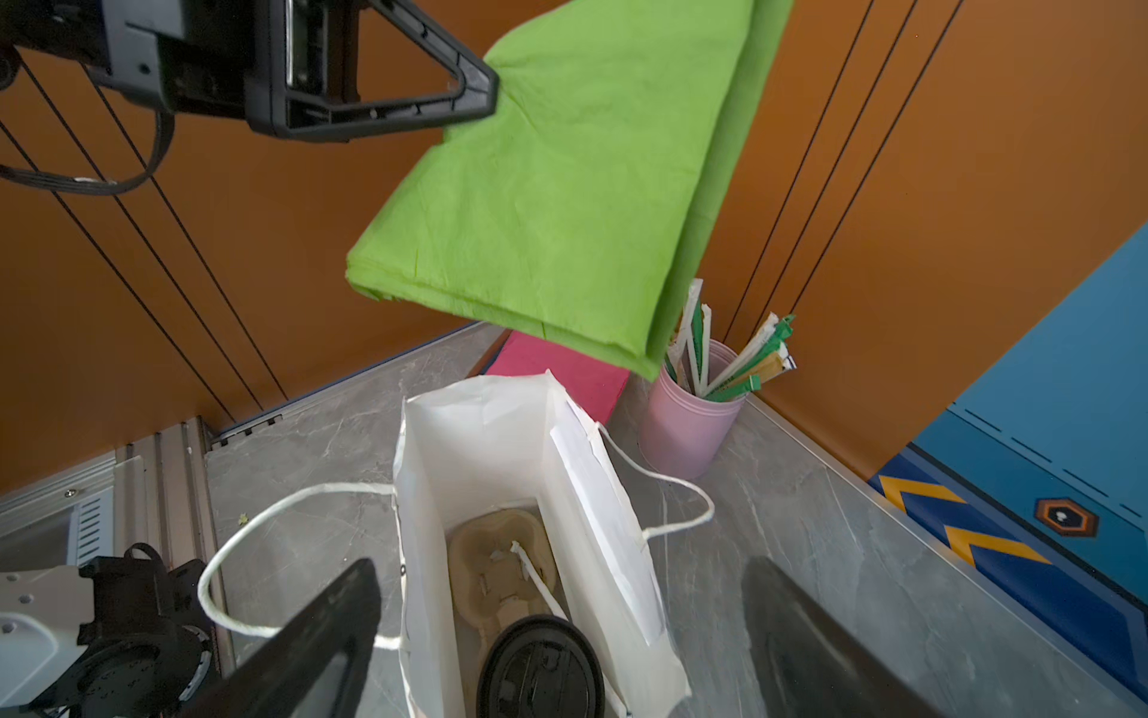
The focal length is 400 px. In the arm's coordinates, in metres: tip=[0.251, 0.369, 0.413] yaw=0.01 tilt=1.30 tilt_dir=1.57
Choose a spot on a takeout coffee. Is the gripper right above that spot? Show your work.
Takeout coffee: pixel (540, 668)
Going straight down, the gripper lands: below the image
Error right in the image ≈ 0.002 m
Error up in the image ≈ 0.030 m
Image right, in the arm's axes = (cos(yaw), sin(yaw)) = (cos(0.01), sin(0.01)) = (1.000, 0.010)
Image up, in the arm's axes = (-sin(yaw), cos(yaw)) = (-0.010, 1.000)
Move = error right × image right + error up × image up = 0.002 × (1.000, 0.010) + 0.030 × (-0.010, 1.000) = (0.002, 0.030) m
Target = tip + move = (0.251, 0.369) + (0.002, 0.030) = (0.253, 0.399) m
Length of the move = √(0.002² + 0.030²) = 0.030 m
Lined up (within 0.02 m)? 0.030 ≥ 0.02, so no
